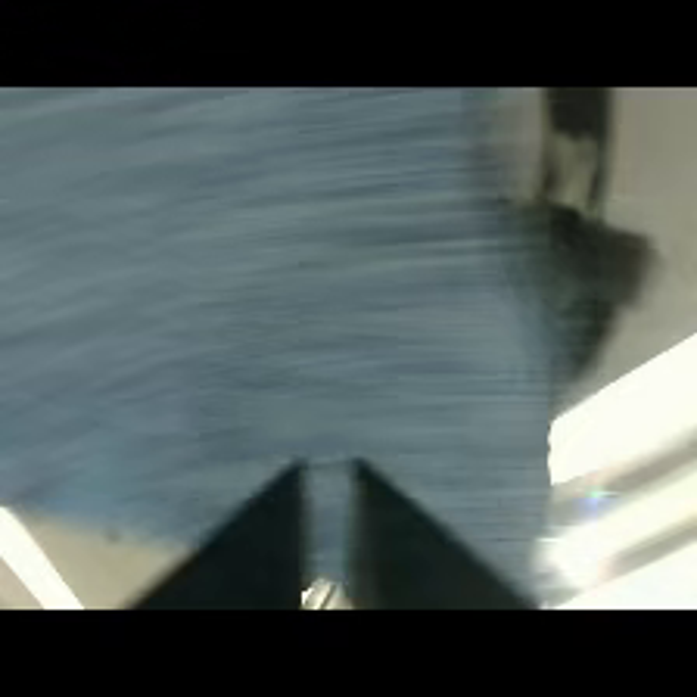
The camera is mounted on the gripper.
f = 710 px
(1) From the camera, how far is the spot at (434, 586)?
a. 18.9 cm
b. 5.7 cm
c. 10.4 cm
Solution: c.
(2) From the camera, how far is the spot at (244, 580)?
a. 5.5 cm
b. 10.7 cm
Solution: b.
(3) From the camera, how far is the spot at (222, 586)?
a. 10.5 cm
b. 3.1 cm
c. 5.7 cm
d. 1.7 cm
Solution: a.
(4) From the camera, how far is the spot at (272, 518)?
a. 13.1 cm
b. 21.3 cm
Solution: a.
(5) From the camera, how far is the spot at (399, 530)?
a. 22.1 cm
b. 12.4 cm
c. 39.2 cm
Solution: b.
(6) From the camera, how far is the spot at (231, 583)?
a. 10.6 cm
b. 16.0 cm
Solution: a.
